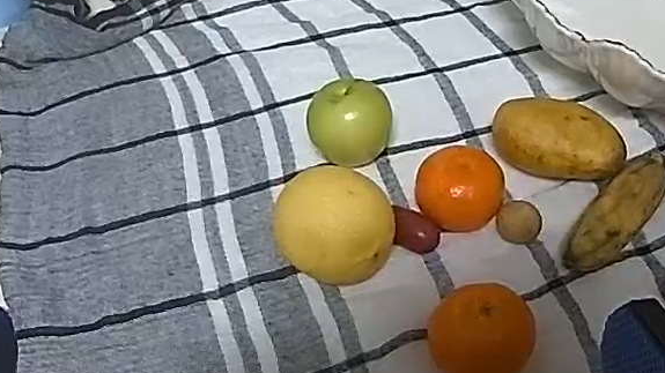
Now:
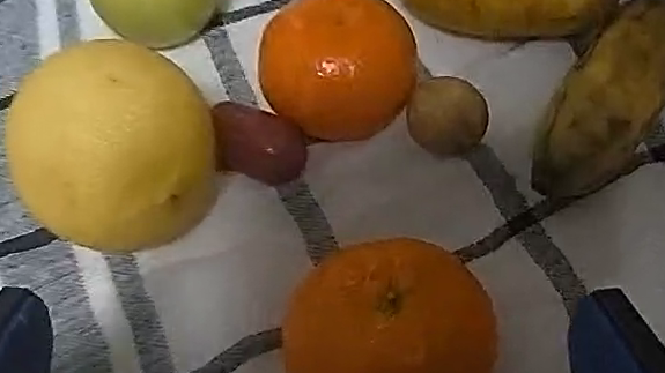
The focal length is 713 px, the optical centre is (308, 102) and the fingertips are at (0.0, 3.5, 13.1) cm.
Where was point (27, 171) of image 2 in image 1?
[293, 236]
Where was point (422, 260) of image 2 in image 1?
[503, 294]
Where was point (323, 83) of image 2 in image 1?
[453, 200]
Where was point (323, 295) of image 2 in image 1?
[450, 309]
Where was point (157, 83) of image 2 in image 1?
[372, 196]
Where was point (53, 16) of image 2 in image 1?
[272, 136]
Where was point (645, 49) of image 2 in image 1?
[636, 191]
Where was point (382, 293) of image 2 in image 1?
[482, 306]
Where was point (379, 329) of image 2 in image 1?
[479, 325]
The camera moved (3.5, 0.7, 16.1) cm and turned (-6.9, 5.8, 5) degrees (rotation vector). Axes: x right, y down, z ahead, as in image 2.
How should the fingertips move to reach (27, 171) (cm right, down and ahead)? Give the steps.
In image 1: (293, 236)
Lens distortion: too large to triangulate
Depth: about 16.6 cm
Right of the camera: about -6.9 cm
Down from the camera: about 1.7 cm
From the fingertips = (right, down, depth) - fingertips = (-6.9, 1.7, 16.6) - (0.0, 3.5, 13.1) = (-6.9, -1.8, 3.5) cm
Between the fingers? no
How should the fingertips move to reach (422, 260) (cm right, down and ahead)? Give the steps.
In image 1: (503, 294)
Lens distortion: too large to triangulate
Depth: about 14.8 cm
Right of the camera = (x - centre x) * depth / focal length = (422 - 308) * 14.8 / 713 = 2.4 cm
Down from the camera = (y - centre y) * depth / focal length = (260 - 102) * 14.8 / 713 = 3.3 cm
From the fingertips = (right, down, depth) - fingertips = (2.4, 3.3, 14.8) - (0.0, 3.5, 13.1) = (2.4, -0.2, 1.7) cm
Between the fingers? no
